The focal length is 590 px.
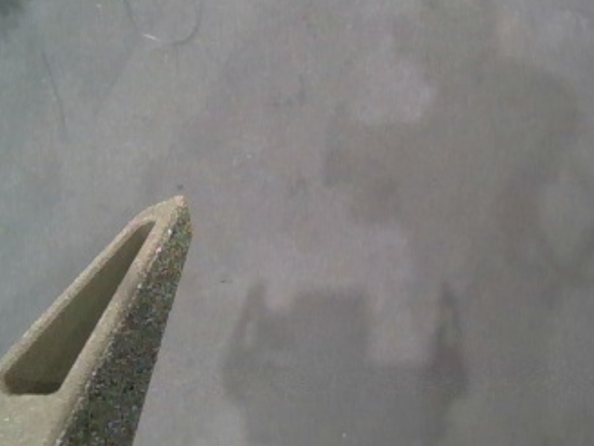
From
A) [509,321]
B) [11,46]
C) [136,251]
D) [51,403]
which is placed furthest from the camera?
[11,46]

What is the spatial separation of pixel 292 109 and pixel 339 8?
65 millimetres

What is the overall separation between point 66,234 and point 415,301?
7.69 inches

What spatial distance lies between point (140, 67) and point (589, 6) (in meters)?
0.262

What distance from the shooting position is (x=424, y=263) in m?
0.326

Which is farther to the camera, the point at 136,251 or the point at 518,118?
the point at 518,118

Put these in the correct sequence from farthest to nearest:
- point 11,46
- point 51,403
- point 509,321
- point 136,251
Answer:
point 11,46 > point 509,321 > point 136,251 > point 51,403

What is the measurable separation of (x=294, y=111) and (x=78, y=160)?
4.77 inches

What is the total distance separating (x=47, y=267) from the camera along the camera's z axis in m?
0.335

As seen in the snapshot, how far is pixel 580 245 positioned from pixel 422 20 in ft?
0.520

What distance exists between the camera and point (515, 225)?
0.325m

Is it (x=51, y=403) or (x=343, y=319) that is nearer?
(x=51, y=403)

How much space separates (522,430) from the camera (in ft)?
1.034

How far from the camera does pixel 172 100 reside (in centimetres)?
33.9

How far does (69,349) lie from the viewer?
0.302 feet

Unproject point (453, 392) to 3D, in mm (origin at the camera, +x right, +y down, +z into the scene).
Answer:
(88, 95, 319)

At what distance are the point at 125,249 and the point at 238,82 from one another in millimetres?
243

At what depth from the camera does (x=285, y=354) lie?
0.325 m

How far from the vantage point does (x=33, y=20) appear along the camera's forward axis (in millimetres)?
347

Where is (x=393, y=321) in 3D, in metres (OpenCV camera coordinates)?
(0.055, 0.055, 0.324)

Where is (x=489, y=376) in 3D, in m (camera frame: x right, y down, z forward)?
(0.109, 0.086, 0.319)

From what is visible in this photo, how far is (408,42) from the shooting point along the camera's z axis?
336mm

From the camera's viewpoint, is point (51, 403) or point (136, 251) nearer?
point (51, 403)
